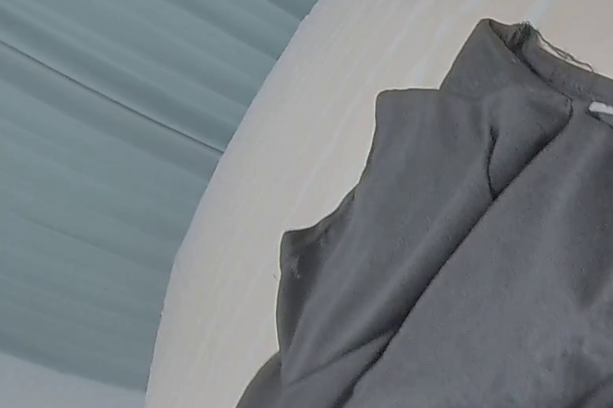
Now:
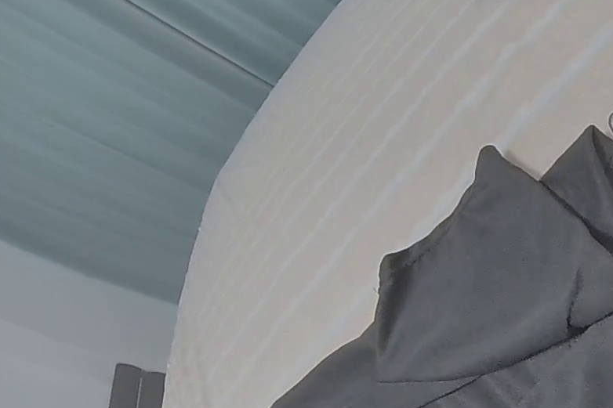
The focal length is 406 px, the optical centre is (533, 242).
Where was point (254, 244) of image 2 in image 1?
[200, 322]
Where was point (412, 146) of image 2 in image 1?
[339, 169]
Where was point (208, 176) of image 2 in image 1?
[173, 256]
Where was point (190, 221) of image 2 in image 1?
[160, 305]
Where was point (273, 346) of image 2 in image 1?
out of view
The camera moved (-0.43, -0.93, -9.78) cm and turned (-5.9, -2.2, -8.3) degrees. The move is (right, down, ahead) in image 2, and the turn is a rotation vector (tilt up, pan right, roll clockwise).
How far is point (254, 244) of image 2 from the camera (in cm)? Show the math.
In image 1: (200, 322)
Lens distortion: too large to triangulate
Estimated depth ≈ 62.2 cm
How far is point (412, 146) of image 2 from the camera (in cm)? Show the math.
In image 1: (339, 169)
Lens distortion: too large to triangulate
Estimated depth ≈ 36.6 cm
